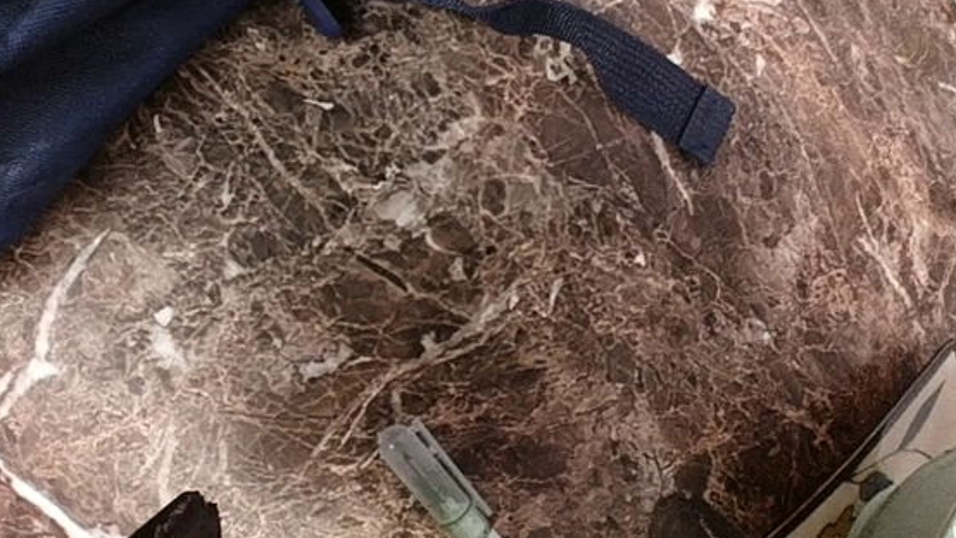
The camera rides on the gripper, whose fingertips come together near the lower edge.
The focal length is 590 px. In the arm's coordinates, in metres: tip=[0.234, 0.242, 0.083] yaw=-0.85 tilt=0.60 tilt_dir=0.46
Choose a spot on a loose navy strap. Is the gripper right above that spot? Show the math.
Loose navy strap: at (589, 31)
Where the gripper would land: (397, 447)
Offset right in the picture ≈ 0.064 m
Offset up in the picture ≈ 0.129 m
Picture right, in the arm's axes = (cos(yaw), sin(yaw)) = (cos(-0.85), sin(-0.85)) = (0.660, -0.751)
Picture up, in the arm's axes = (-sin(yaw), cos(yaw)) = (0.751, 0.660)
Move = offset right × picture right + offset up × picture up = 0.064 × (0.660, -0.751) + 0.129 × (0.751, 0.660) = (0.139, 0.037) m
Target = tip + move = (0.234, 0.242) + (0.139, 0.037) = (0.373, 0.279) m
Distance to move = √(0.139² + 0.037²) = 0.144 m
Lined up (within 0.02 m)? 0.144 ≥ 0.02, so no
